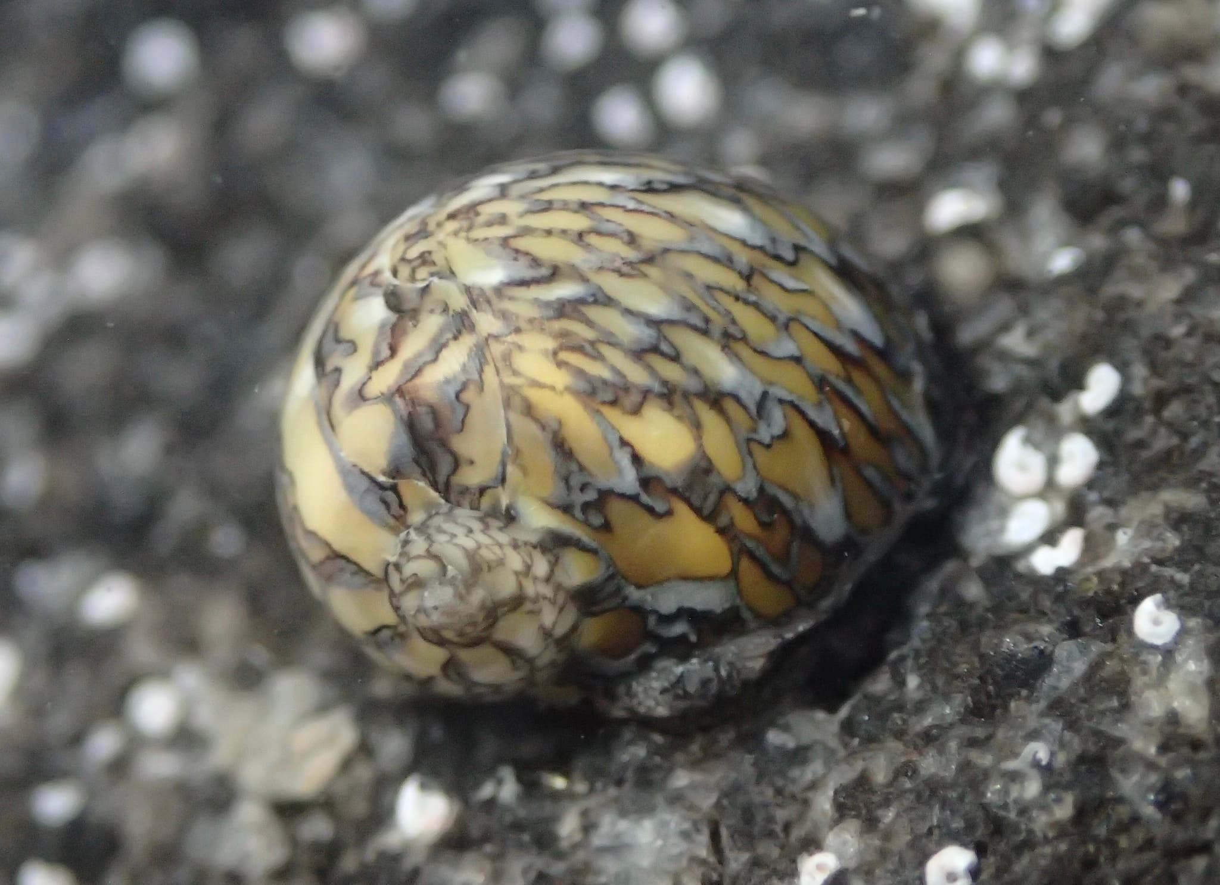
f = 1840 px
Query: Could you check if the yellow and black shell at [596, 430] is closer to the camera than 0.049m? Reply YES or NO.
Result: YES.
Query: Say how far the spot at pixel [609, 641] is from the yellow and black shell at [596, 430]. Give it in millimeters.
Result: About 5mm.
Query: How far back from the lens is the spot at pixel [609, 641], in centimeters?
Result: About 3.7cm.
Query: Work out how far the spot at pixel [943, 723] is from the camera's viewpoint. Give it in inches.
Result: About 1.4in.
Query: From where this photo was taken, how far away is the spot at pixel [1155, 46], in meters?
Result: About 0.042m.
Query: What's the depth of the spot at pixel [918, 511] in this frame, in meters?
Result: About 0.040m.
